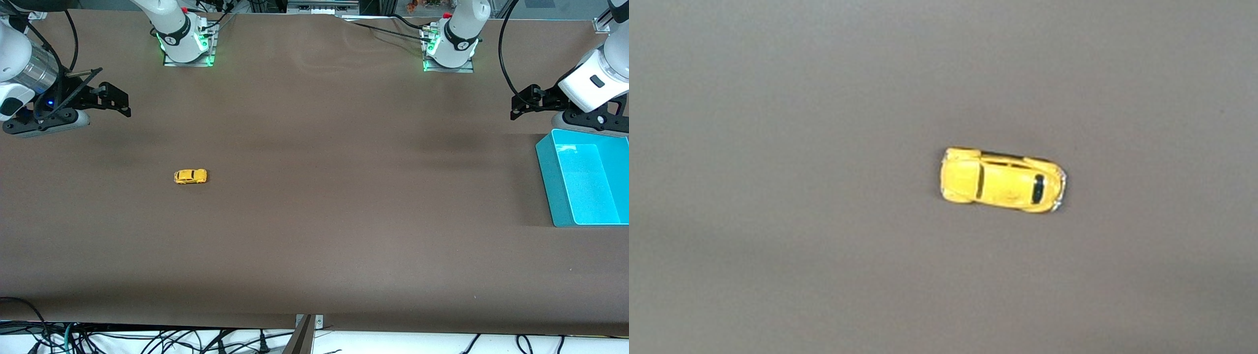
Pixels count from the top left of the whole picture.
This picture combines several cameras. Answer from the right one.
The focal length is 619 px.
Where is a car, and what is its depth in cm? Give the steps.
Pixel: (1000, 180)
Endpoints: (939, 172), (1065, 189)
Size in the image = √((1065 − 939)² + (189 − 172)²) = 127 px
Physical size ≈ 11.0 cm
Depth = focal length × physical size ÷ size in the image = 619 × 11.0 ÷ 127 = 53.6 cm
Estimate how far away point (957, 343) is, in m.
0.593
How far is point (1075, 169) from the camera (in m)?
0.551
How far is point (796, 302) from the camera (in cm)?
59.6
